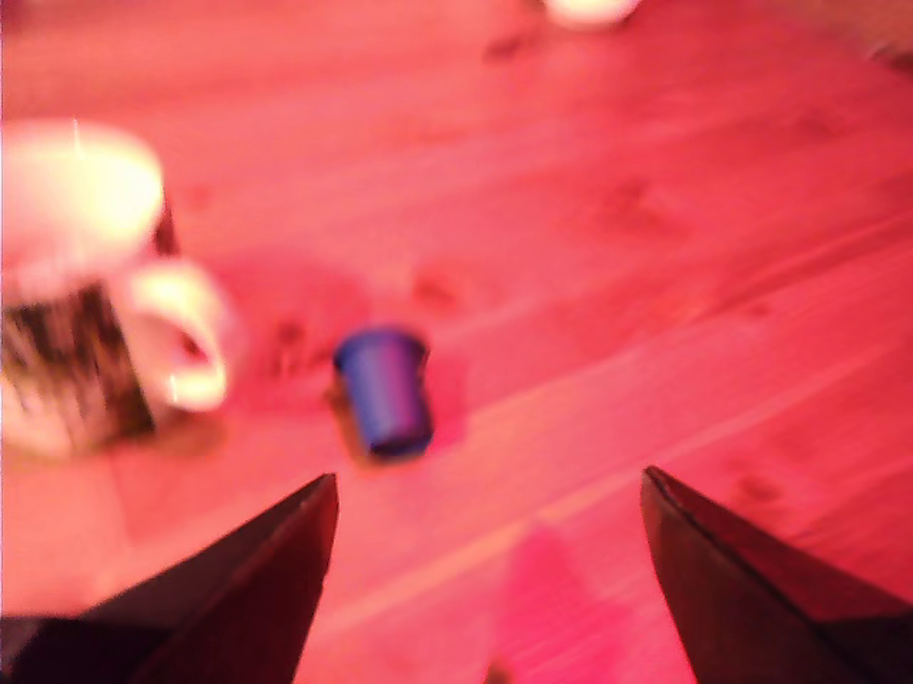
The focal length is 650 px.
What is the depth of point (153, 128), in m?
0.372
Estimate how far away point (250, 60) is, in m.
0.446
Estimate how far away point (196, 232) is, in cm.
30.9
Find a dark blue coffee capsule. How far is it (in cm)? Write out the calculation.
Location: (378, 362)
Edges: (379, 328), (386, 454)
Size in the image = sqrt((386 - 379)^2 + (454 - 328)^2) = 126 px
True size ≈ 4.4 cm
Distance = focal length * true size / size in the image = 650 * 4.4 / 126 = 22.7 cm
